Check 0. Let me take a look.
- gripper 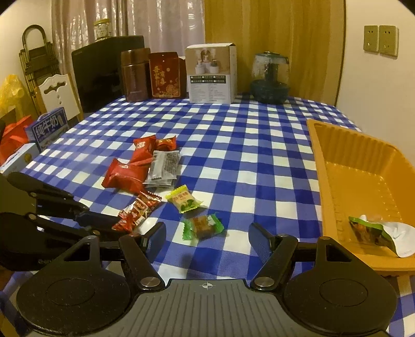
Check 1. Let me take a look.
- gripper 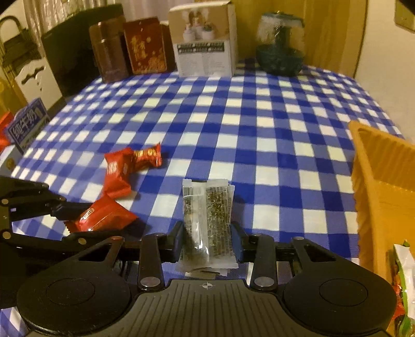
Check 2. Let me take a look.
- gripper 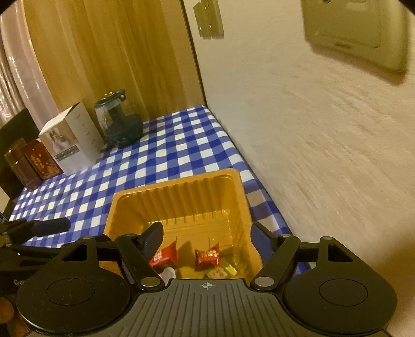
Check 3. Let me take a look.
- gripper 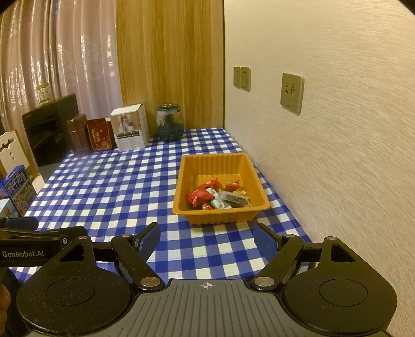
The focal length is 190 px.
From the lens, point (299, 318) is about 1.5 inches away.
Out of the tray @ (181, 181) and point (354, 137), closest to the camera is point (354, 137).
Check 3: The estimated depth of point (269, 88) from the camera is 19.8 inches.
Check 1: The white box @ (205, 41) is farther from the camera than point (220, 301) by 11.8 inches.
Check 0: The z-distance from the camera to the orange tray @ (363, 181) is 10.2 inches.
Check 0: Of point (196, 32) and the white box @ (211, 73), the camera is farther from point (196, 32).
